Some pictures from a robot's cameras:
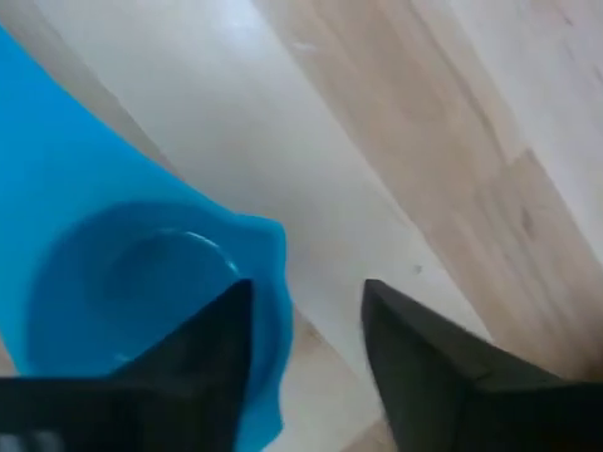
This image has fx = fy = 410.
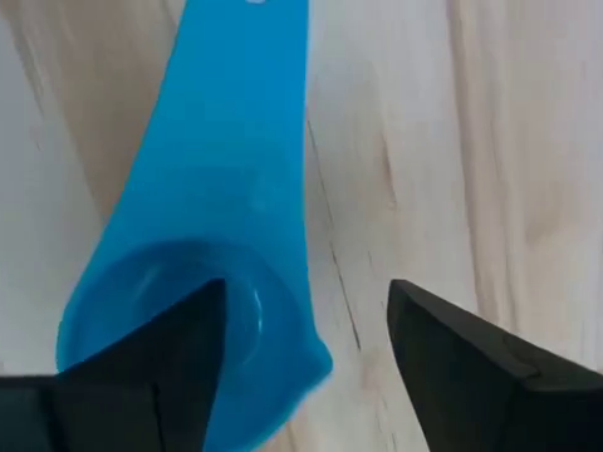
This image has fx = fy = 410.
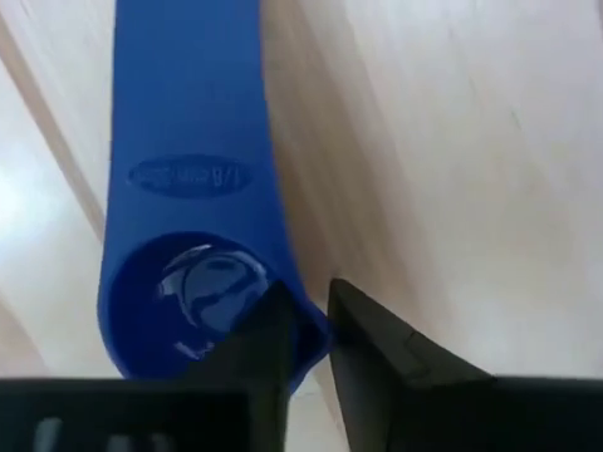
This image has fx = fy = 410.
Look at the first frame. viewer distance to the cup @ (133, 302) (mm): 103
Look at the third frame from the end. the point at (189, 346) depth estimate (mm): 67
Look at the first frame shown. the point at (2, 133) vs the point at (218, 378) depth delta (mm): 26
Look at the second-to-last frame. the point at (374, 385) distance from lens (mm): 151
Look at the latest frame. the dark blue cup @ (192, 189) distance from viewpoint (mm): 86
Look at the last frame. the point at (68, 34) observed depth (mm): 103
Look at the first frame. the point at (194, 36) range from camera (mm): 107
